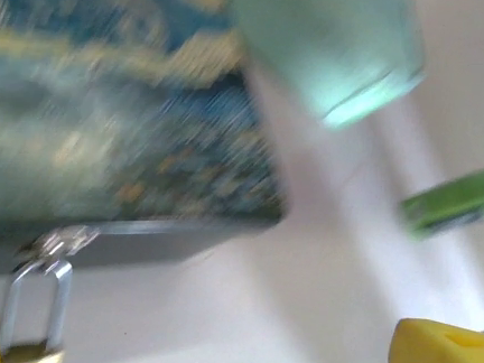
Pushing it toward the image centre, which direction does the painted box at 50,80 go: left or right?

right

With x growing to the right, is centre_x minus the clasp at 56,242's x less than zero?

no

